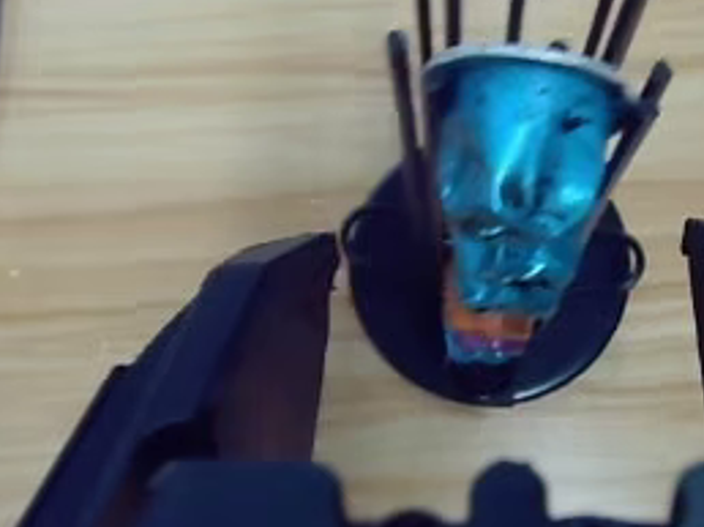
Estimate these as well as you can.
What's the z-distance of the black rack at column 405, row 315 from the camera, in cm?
31.0 cm
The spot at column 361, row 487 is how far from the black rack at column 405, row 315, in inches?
2.6 in
